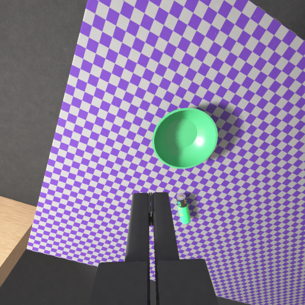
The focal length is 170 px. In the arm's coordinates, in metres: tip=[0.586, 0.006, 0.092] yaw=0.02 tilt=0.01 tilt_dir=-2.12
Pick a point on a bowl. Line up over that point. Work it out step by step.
Bowl: at (184, 138)
Where the gripper would land: (149, 128)
Offset right in the image ≈ 0.062 m
Offset up in the image ≈ -0.018 m
Image right, in the arm's axes = (cos(yaw), sin(yaw)) = (cos(0.02), sin(0.02)) = (1.000, 0.020)
Image up, in the arm's axes = (-sin(yaw), cos(yaw)) = (-0.020, 1.000)
Move = offset right × image right + offset up × image up = 0.062 × (1.000, 0.020) + (-0.018) × (-0.020, 1.000) = (0.062, -0.017) m
Target = tip + move = (0.586, 0.006) + (0.062, -0.017) = (0.648, -0.011) m
Length of the move = √(0.062² + (-0.017)²) = 0.064 m
Lined up to begin with (within 0.02 m)? 0.064 ≥ 0.02, so no
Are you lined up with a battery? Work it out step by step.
Battery: at (183, 208)
Where the gripper would land: (149, 128)
Offset right in the image ≈ 0.066 m
Offset up in the image ≈ -0.167 m
Image right, in the arm's axes = (cos(yaw), sin(yaw)) = (cos(0.02), sin(0.02)) = (1.000, 0.020)
Image up, in the arm's axes = (-sin(yaw), cos(yaw)) = (-0.020, 1.000)
Move = offset right × image right + offset up × image up = 0.066 × (1.000, 0.020) + (-0.167) × (-0.020, 1.000) = (0.069, -0.166) m
Target = tip + move = (0.586, 0.006) + (0.069, -0.166) = (0.655, -0.160) m
Length of the move = √(0.069² + (-0.166)²) = 0.180 m
Lined up (within 0.02 m)? 0.180 ≥ 0.02, so no
